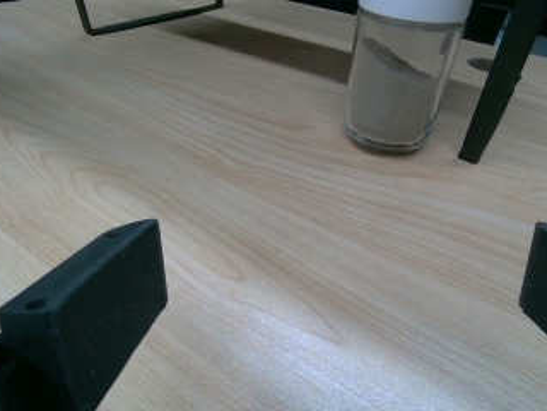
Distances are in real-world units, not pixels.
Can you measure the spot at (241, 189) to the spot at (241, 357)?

10.2cm

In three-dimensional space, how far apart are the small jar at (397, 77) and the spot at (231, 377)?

18.4cm

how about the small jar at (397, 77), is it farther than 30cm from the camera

no

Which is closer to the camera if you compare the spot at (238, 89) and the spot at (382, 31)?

the spot at (382, 31)

